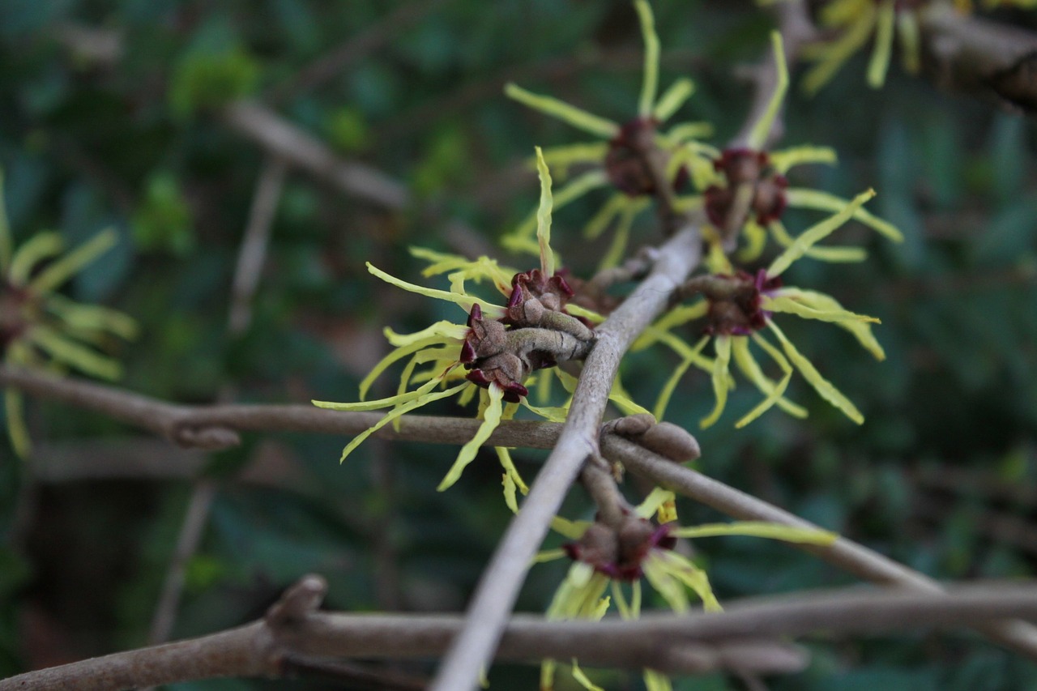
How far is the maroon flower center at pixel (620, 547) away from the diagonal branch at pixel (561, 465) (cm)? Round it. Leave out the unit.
1
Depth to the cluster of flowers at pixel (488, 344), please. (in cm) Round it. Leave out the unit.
12
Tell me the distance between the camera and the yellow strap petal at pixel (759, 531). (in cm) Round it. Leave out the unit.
11
